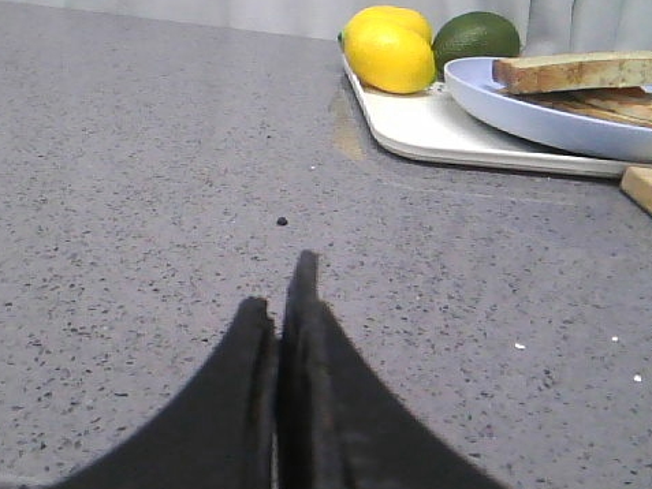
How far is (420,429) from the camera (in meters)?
0.082

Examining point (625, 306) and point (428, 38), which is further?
point (428, 38)

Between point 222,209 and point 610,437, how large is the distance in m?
0.199

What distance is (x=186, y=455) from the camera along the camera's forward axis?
7.1cm

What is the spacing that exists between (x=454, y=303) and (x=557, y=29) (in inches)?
23.42

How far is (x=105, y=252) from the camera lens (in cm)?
29.1

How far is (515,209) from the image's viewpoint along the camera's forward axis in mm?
392

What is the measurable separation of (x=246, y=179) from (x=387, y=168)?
9.5 cm

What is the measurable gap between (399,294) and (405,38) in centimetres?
31.8

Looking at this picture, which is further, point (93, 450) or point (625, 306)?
point (625, 306)

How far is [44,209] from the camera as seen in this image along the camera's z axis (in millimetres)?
316

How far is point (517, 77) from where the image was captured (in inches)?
18.52

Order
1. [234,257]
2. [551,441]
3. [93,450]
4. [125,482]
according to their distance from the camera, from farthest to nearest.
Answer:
[234,257], [551,441], [93,450], [125,482]

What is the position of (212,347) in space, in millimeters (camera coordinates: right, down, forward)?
(-43, 38, 252)

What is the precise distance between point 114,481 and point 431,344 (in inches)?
8.27

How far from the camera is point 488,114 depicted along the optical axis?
0.472 meters

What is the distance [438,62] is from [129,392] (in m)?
0.486

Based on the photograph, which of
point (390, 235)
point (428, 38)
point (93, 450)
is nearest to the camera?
point (93, 450)

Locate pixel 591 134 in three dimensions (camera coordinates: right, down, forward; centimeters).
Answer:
(16.7, -7.0, 43.2)

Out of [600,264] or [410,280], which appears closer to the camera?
[410,280]

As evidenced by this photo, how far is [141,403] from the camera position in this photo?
0.216 metres

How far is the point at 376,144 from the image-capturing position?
45.9 centimetres

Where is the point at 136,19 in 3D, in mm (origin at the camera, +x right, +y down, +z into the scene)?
(-209, -248, 716)
